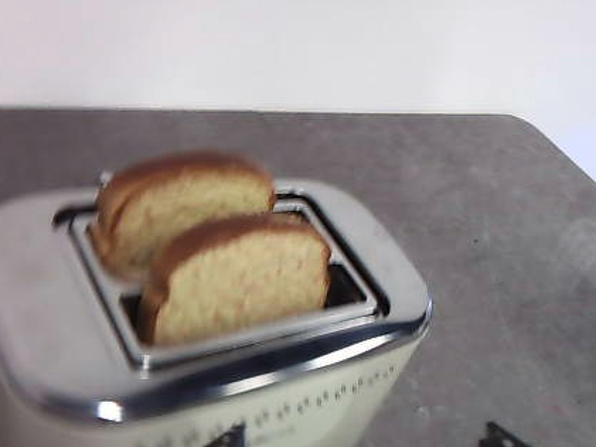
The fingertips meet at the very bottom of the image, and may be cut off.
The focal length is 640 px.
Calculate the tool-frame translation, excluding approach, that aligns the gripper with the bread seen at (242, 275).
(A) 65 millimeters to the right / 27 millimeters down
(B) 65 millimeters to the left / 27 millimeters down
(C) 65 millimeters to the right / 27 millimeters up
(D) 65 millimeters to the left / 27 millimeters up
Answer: B
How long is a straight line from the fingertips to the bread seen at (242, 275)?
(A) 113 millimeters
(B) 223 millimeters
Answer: B
